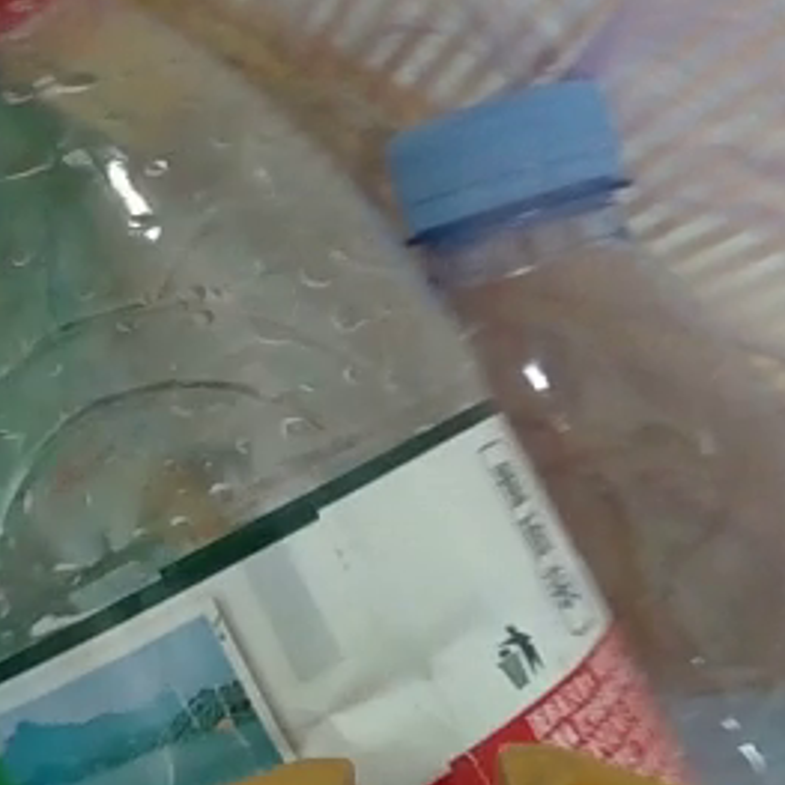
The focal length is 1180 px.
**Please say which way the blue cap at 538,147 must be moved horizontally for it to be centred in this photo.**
left

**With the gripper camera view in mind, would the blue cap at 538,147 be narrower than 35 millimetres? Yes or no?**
yes

